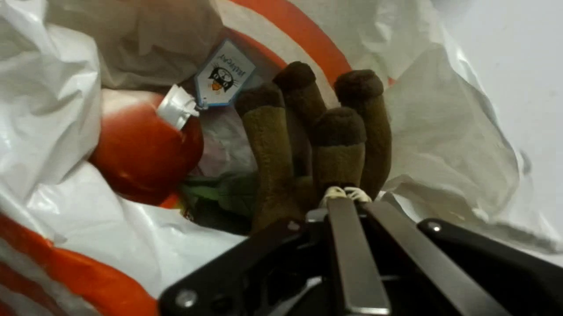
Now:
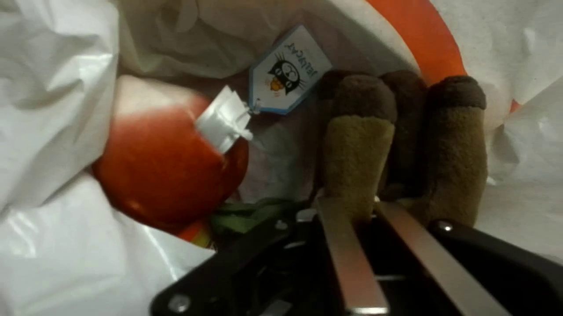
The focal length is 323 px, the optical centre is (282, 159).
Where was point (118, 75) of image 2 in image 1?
[101, 87]
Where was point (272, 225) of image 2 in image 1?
on the gripper
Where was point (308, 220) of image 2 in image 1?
on the gripper
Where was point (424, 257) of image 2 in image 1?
on the gripper
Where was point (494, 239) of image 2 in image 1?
on the gripper
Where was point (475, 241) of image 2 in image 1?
on the gripper
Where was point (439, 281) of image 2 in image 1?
on the gripper
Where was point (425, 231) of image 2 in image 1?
on the gripper
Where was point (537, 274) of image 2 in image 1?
on the gripper
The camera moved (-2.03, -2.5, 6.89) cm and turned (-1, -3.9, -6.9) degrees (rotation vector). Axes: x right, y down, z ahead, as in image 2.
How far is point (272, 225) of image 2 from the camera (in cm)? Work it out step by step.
Same point in image 1: it moves with the camera, so can't triangulate
Depth ≈ 11.7 cm
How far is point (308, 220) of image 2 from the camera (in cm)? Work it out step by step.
Same point in image 1: it moves with the camera, so can't triangulate
Depth ≈ 13.0 cm
